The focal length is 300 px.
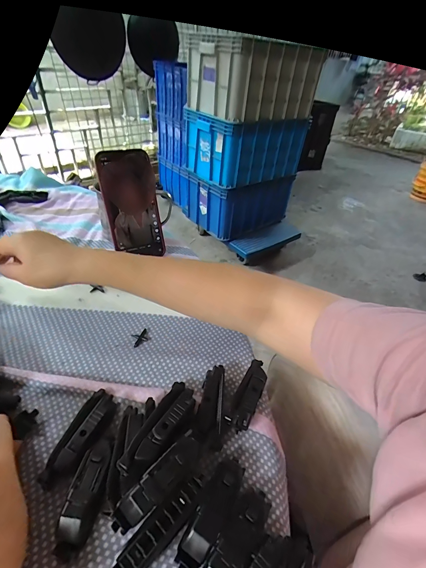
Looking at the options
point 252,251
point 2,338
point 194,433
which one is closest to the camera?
point 194,433

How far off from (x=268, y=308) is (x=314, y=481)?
0.874 ft

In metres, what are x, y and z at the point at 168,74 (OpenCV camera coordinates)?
(-0.322, -1.513, 2.148)

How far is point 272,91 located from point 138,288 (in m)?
1.574

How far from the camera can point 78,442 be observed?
9.42 inches

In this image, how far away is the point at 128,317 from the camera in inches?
14.71

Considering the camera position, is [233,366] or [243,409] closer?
[243,409]

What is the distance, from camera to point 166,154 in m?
2.549

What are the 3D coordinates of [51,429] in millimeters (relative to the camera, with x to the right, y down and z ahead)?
(-144, 130, 265)

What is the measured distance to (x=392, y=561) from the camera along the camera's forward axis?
199mm

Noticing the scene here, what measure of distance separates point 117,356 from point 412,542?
285 millimetres

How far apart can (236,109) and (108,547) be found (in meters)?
1.608

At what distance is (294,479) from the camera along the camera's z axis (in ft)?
1.329

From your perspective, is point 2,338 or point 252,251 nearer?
point 2,338

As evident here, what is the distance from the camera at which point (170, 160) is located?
2.517m

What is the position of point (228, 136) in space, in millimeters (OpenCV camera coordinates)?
(78, -725, 1463)

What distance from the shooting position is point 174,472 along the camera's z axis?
21.4 cm

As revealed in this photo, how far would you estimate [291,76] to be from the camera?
1.565 metres

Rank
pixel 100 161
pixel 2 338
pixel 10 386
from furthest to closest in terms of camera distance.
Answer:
pixel 100 161, pixel 2 338, pixel 10 386

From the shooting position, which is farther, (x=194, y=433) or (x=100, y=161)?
(x=100, y=161)

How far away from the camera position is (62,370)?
1.012 ft

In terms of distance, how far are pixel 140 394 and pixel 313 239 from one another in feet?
6.945

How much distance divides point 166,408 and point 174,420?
11mm
